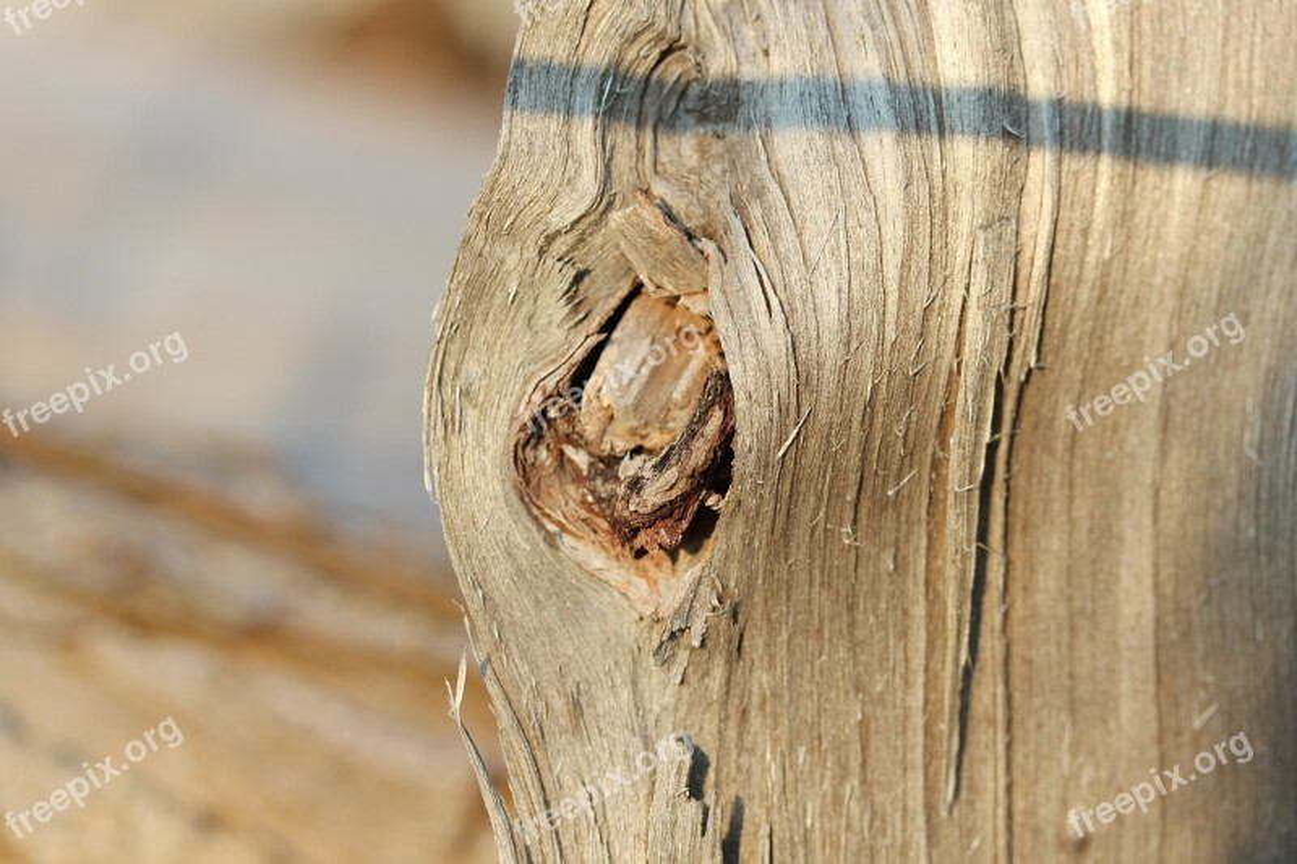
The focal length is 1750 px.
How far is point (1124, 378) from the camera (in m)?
0.228
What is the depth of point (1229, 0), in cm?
21.9
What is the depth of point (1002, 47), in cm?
22.4
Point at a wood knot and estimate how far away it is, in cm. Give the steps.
Pixel: (637, 427)
Endpoints: (618, 589), (663, 213)
Apparent size = √((663 − 618)² + (589 − 213)²) = 379 px
Real size ≈ 5.3 cm
Distance = focal length × real size / apparent size = 1750 × 5.3 / 379 = 24.5 cm
